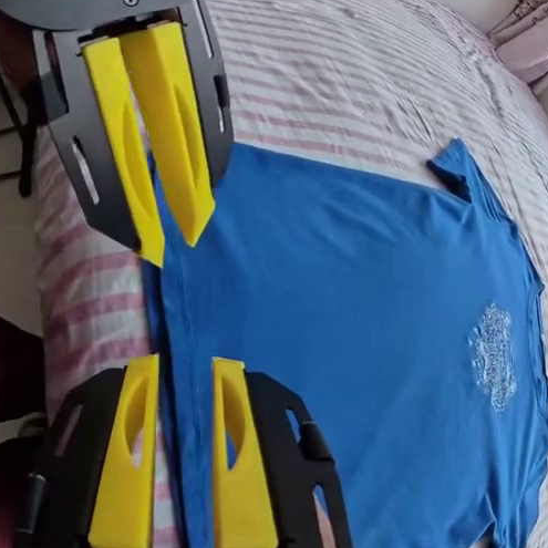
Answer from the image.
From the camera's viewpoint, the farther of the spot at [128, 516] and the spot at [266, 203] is the spot at [266, 203].
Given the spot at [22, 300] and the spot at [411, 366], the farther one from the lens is the spot at [22, 300].
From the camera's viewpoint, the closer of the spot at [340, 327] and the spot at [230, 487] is the spot at [230, 487].
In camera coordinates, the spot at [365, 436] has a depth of 23.0 cm.
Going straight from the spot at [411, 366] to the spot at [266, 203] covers 19.2 cm.
